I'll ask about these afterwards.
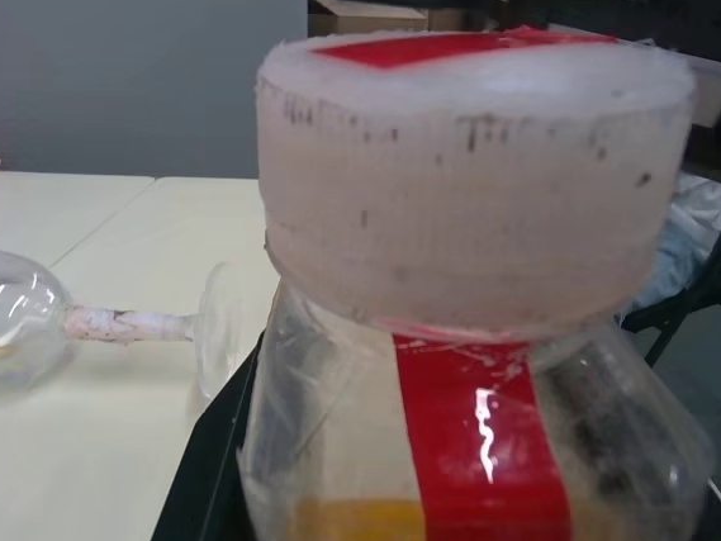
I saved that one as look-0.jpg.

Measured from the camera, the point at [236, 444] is seven centimetres away.
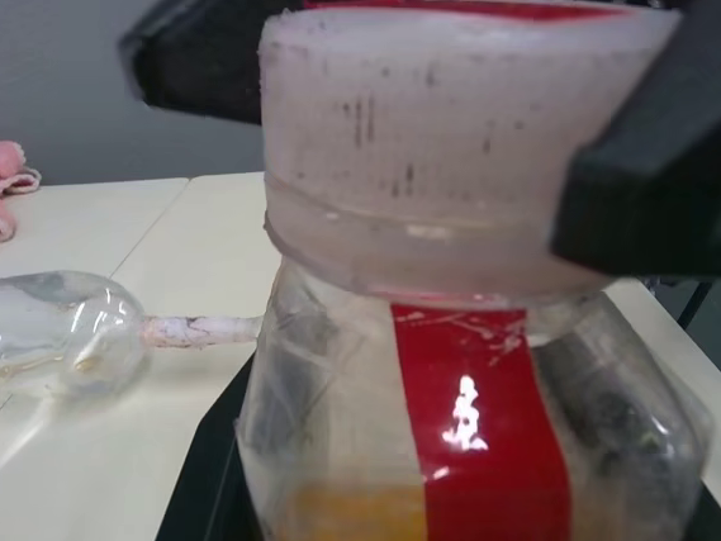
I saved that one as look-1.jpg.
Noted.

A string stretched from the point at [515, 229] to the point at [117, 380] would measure twenty-seven centimetres.
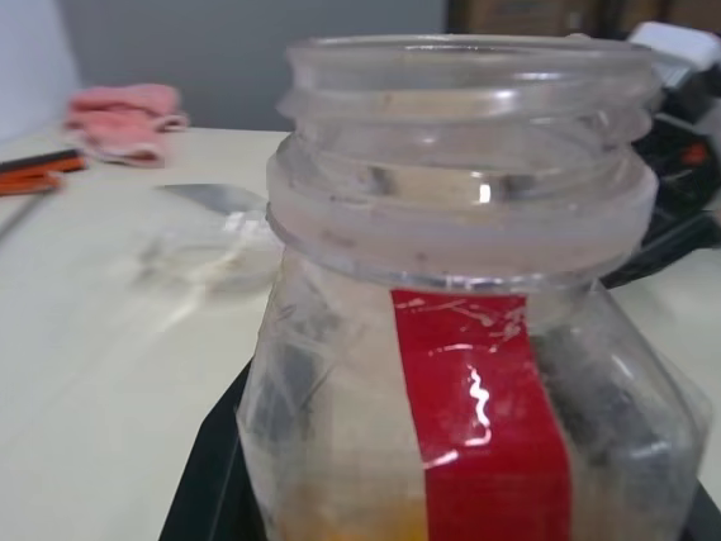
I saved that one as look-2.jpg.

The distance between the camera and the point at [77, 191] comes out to forty-eight centimetres.
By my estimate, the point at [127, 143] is fifty-five centimetres from the camera.
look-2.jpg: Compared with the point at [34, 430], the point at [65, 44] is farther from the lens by forty-eight centimetres.
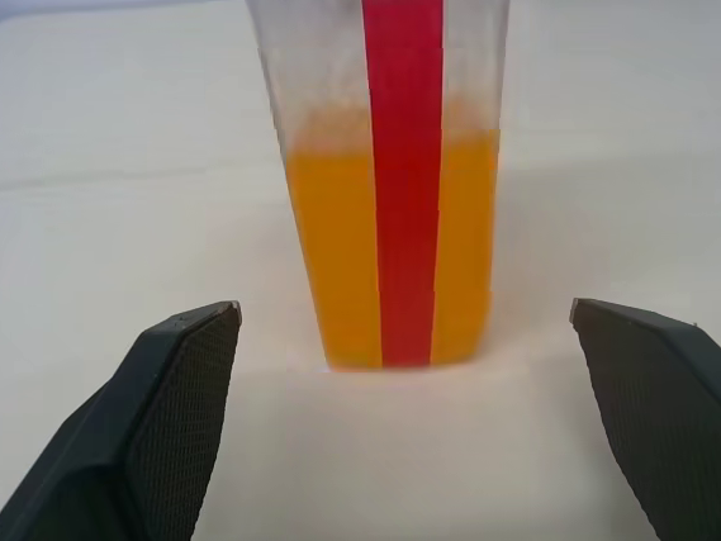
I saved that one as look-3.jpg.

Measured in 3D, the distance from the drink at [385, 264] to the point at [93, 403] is six centimetres.
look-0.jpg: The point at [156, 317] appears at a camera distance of twenty-five centimetres.
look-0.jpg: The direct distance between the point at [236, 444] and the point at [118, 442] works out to twenty centimetres.
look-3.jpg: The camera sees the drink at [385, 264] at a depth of eleven centimetres.
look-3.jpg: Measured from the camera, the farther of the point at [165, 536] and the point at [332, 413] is the point at [332, 413].
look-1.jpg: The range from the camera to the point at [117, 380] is twenty-eight centimetres.
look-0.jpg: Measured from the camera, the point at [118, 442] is twenty-three centimetres away.
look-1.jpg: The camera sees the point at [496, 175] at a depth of six centimetres.
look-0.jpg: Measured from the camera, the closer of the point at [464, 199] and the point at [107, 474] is the point at [464, 199].
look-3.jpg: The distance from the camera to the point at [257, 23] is eight centimetres.
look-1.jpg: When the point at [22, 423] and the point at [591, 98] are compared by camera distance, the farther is the point at [22, 423].
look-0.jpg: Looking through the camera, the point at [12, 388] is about twenty-five centimetres away.
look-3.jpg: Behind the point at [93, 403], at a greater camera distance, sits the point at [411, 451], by five centimetres.
